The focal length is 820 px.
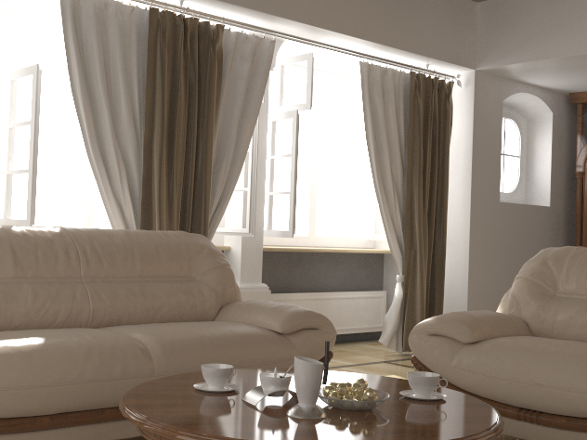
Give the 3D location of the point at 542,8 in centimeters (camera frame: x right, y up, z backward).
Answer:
(190, 161, -633)

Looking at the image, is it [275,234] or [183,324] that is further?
[275,234]

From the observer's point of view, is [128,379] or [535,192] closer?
[128,379]

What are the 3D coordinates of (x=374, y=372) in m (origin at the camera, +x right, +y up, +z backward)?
(0.54, -1.02, -5.54)

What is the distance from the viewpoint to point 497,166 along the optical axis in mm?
6982

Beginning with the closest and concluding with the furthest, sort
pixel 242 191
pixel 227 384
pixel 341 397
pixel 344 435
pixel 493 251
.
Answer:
pixel 344 435, pixel 341 397, pixel 227 384, pixel 242 191, pixel 493 251

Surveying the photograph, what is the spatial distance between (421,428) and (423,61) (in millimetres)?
4674

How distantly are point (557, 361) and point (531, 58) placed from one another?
359 cm

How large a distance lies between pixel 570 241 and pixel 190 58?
4448 millimetres

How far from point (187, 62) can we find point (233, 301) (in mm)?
1590

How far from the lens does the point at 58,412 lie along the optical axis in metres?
2.99

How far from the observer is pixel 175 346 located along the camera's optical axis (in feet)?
11.0

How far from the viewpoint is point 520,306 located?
411cm

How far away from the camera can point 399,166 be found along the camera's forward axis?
6373 mm

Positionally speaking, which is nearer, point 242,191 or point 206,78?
point 206,78

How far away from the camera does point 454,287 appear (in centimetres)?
682

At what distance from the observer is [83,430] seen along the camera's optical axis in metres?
3.08

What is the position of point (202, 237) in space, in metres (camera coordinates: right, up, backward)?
(-0.49, -0.09, -4.38)

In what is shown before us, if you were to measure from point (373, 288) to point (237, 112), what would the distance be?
2633 mm

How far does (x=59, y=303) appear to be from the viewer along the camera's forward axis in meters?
3.53

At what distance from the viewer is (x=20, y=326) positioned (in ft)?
11.3

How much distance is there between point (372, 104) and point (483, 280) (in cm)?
180

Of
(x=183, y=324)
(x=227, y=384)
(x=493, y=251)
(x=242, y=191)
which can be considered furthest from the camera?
(x=493, y=251)
